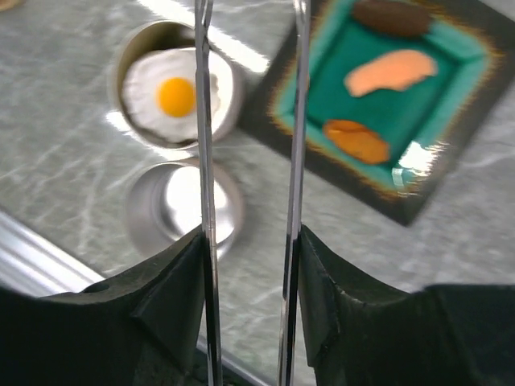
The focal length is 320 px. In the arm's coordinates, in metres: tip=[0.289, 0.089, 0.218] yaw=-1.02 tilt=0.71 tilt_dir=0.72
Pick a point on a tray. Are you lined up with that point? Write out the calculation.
Tray: at (428, 122)
Where the gripper would land if lowered vertically: (287, 175)
Offset right in the image ≈ 0.140 m
Offset up in the image ≈ 0.056 m
Image right, in the arm's axes = (cos(yaw), sin(yaw)) = (cos(-1.02), sin(-1.02)) = (0.523, -0.852)
Image up, in the arm's axes = (-sin(yaw), cos(yaw)) = (0.852, 0.523)
Move = offset right × image right + offset up × image up = 0.140 × (0.523, -0.852) + 0.056 × (0.852, 0.523) = (0.121, -0.090) m
New position = tip + move = (0.289, 0.089) + (0.121, -0.090) = (0.410, -0.001) m
Length of the move = √(0.121² + (-0.090)²) = 0.151 m
Lined up (within 0.02 m)? 0.151 ≥ 0.02, so no
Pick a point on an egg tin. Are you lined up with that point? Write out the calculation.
Egg tin: at (158, 35)
Where the gripper would land if lowered vertically: (287, 175)
Offset right in the image ≈ -0.117 m
Offset up in the image ≈ 0.135 m
Image right, in the arm's axes = (cos(yaw), sin(yaw)) = (cos(-1.02), sin(-1.02)) = (0.523, -0.852)
Image up, in the arm's axes = (-sin(yaw), cos(yaw)) = (0.852, 0.523)
Move = offset right × image right + offset up × image up = -0.117 × (0.523, -0.852) + 0.135 × (0.852, 0.523) = (0.054, 0.170) m
New position = tip + move = (0.289, 0.089) + (0.054, 0.170) = (0.343, 0.259) m
Length of the move = √(0.054² + 0.170²) = 0.178 m
Lined up (within 0.02 m)? 0.178 ≥ 0.02, so no
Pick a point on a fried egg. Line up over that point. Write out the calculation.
Fried egg: at (158, 90)
Where the gripper would land if lowered vertically: (287, 175)
Offset right in the image ≈ -0.119 m
Offset up in the image ≈ 0.086 m
Image right, in the arm's axes = (cos(yaw), sin(yaw)) = (cos(-1.02), sin(-1.02)) = (0.523, -0.852)
Image up, in the arm's axes = (-sin(yaw), cos(yaw)) = (0.852, 0.523)
Move = offset right × image right + offset up × image up = -0.119 × (0.523, -0.852) + 0.086 × (0.852, 0.523) = (0.011, 0.146) m
New position = tip + move = (0.289, 0.089) + (0.011, 0.146) = (0.300, 0.235) m
Length of the move = √(0.011² + 0.146²) = 0.146 m
Already lined up (within 0.02 m)? 0.146 ≥ 0.02, so no
